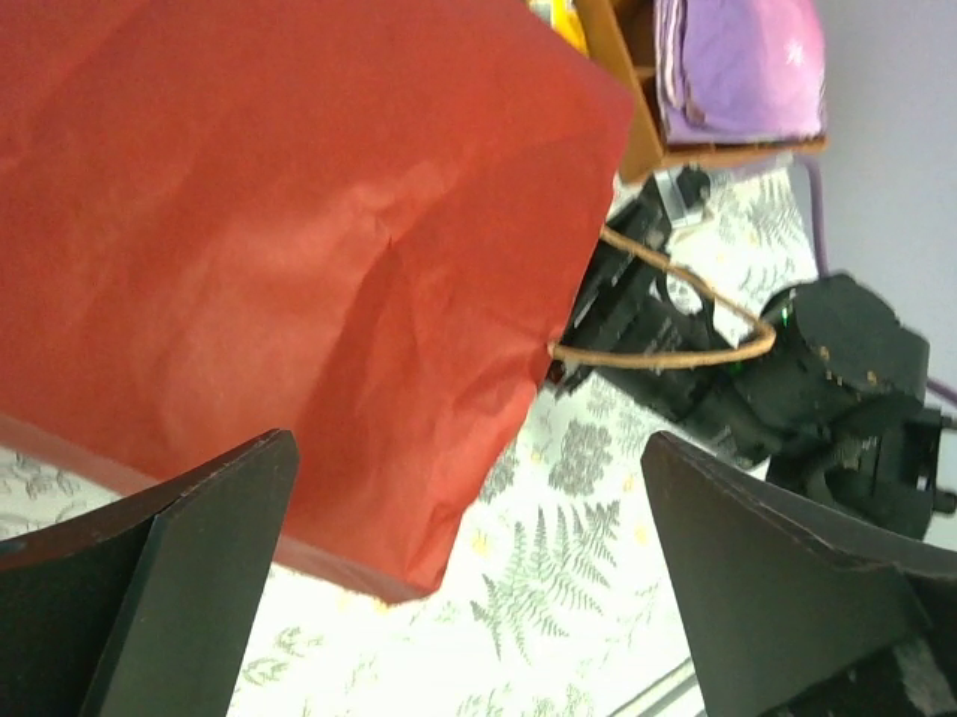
Prompt: If the image gets a direction arrow showing which way the gripper must move to reach the thin loop handle at column 682, row 359, does it point left or right?
Response: Right.

Prompt: If a tag for the gripper must sit beside it facing the thin loop handle at column 682, row 359, should it go on the gripper's right or left side?
Response: Right.

